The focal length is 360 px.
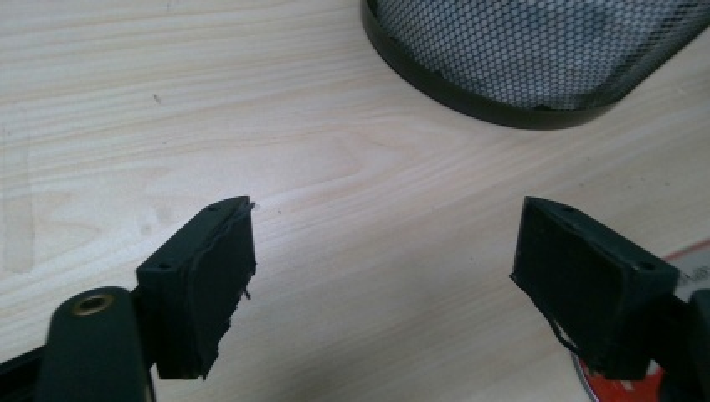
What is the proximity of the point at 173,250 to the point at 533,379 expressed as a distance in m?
0.14

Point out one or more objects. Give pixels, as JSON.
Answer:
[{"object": "can", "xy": [605, 387]}]

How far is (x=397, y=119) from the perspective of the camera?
20.0cm

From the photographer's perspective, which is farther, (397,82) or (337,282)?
(397,82)

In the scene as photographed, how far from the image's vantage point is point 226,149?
0.581 ft

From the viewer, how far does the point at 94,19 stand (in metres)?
0.21

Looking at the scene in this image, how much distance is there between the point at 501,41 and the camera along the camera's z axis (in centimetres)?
16.7

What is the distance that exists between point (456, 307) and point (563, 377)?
0.05 metres

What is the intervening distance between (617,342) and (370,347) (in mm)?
90

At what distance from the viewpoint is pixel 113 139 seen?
17.2cm

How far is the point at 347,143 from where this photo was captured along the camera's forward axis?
18.8cm

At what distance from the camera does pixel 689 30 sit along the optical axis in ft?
0.54

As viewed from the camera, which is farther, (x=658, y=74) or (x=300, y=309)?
(x=658, y=74)

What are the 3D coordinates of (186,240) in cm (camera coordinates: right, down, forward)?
(-3.5, 0.8, 7.5)

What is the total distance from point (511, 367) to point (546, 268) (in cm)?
7.6

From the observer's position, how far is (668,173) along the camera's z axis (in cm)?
20.6

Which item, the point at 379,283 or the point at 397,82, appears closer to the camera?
the point at 379,283

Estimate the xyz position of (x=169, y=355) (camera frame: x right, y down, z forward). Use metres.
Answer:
(-0.035, 0.029, 0.067)
